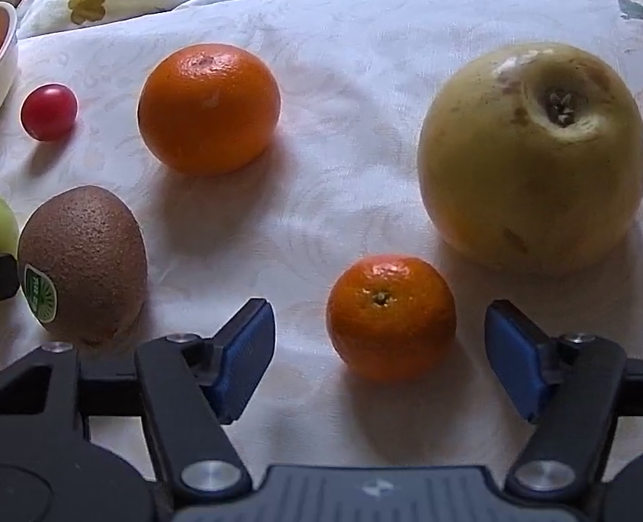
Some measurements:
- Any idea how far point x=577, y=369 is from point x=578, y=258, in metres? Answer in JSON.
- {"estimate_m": 0.071}
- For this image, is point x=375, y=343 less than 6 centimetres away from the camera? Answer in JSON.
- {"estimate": false}
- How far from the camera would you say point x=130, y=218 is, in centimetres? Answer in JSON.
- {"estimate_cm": 19.9}
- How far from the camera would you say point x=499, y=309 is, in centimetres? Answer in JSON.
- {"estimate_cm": 12.0}
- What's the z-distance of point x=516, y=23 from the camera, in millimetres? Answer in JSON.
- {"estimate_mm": 230}
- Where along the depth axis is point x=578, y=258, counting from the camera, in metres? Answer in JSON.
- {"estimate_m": 0.145}
